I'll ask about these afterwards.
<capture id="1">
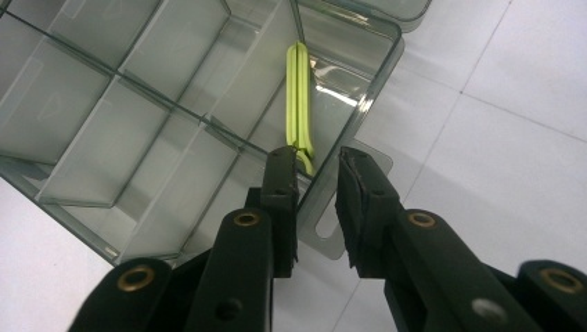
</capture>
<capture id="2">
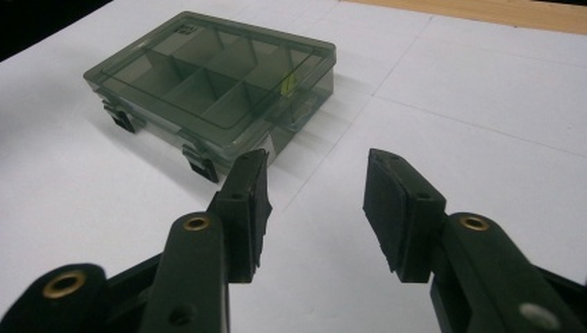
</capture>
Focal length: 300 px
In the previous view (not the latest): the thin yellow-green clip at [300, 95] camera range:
13.8 cm
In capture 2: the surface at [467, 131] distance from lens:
22.7 cm
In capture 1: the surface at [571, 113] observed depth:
12.8 cm
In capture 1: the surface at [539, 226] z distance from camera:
12.2 cm
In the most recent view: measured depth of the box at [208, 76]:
27.1 cm
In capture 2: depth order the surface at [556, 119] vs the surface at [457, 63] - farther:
The surface at [457, 63]
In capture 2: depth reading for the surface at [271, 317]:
16.9 cm
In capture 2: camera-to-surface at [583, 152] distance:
19.8 cm
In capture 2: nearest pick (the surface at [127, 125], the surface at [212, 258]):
The surface at [212, 258]
